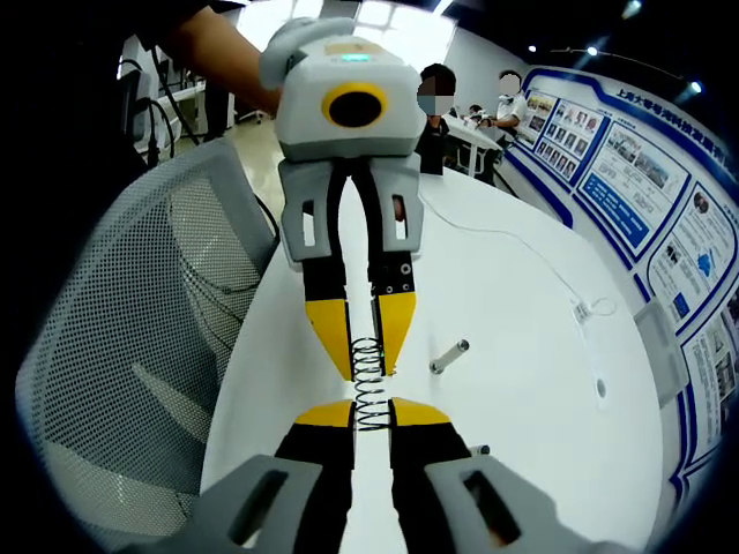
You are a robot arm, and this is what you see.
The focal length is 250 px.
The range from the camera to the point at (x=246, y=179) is 0.241 m.
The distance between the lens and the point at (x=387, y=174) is 0.129 m.
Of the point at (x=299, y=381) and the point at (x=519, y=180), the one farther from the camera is the point at (x=519, y=180).
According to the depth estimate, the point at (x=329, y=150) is 0.116 m from the camera.
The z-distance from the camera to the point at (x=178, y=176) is 0.159 m.
